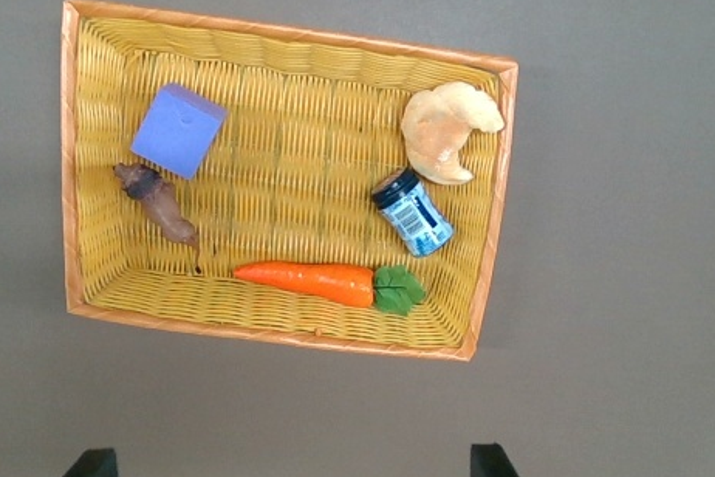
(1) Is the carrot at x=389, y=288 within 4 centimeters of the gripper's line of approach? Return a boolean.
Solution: false
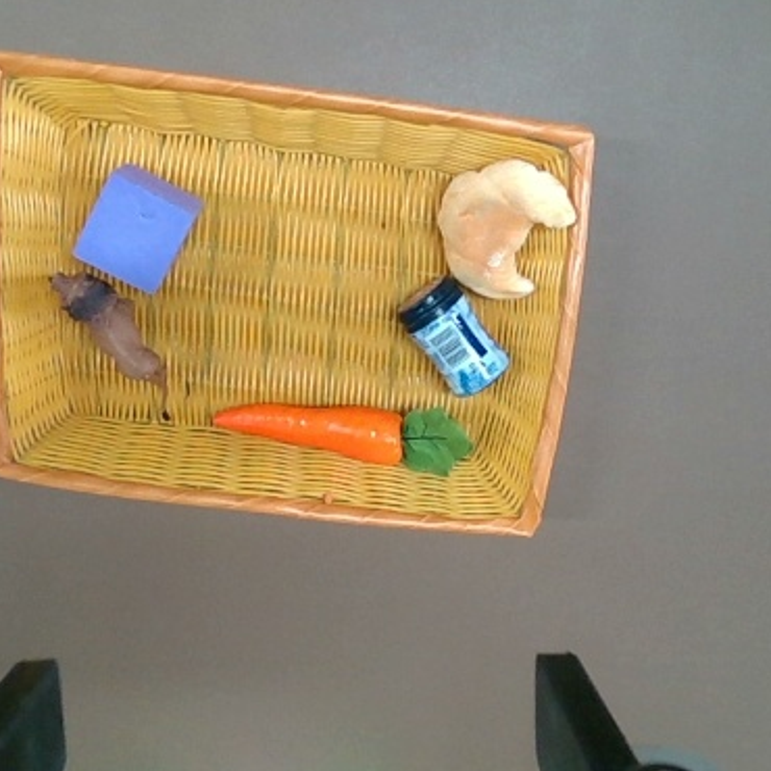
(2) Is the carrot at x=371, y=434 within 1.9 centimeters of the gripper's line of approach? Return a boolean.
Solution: false
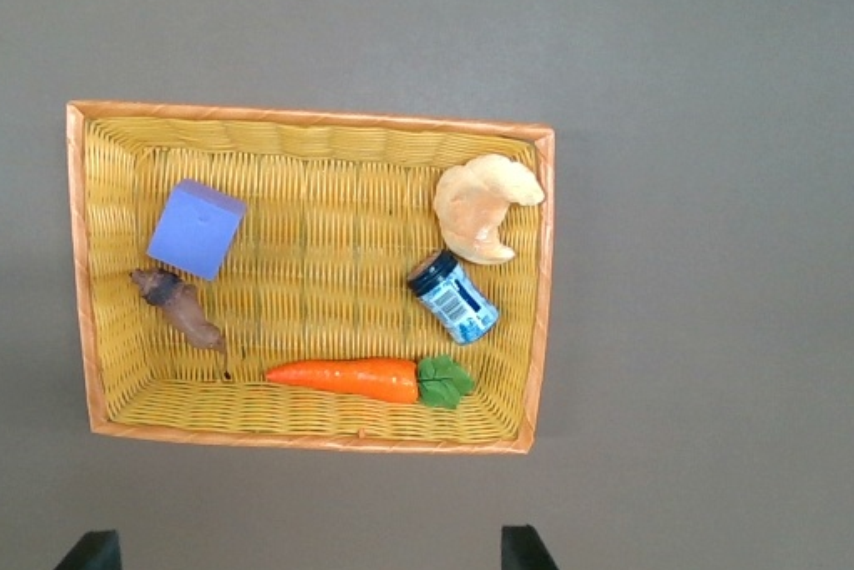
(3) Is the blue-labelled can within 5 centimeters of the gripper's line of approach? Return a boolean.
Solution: false
